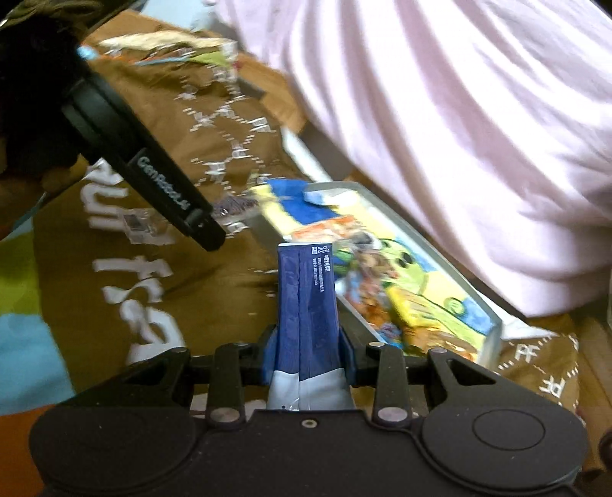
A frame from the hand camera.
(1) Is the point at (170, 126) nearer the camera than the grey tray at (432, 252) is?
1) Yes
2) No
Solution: 1) Yes
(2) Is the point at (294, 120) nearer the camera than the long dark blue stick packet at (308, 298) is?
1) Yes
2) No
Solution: 2) No
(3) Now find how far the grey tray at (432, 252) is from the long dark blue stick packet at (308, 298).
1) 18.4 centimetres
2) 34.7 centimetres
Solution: 2) 34.7 centimetres
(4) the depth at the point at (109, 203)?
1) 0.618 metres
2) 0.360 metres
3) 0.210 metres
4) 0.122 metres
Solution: 3) 0.210 metres
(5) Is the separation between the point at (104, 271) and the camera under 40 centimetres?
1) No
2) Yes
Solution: 2) Yes
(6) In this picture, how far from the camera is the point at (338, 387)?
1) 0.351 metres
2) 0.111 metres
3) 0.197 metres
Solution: 2) 0.111 metres
